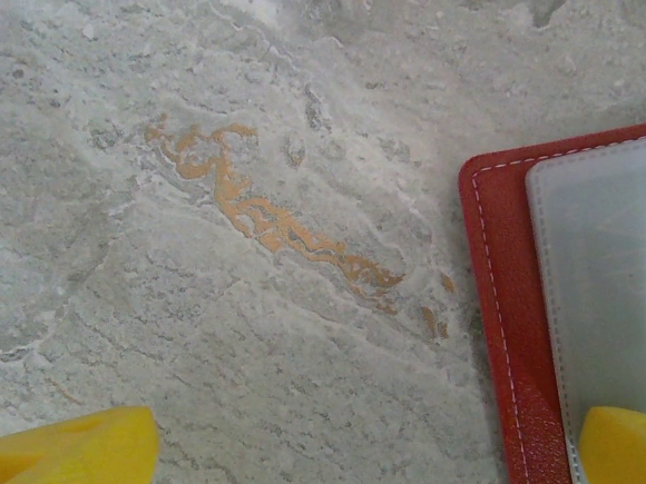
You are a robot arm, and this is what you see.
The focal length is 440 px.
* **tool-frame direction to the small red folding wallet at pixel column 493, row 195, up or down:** up
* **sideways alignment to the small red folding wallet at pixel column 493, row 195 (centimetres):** 2.7 to the right
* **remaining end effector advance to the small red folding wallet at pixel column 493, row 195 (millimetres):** 24
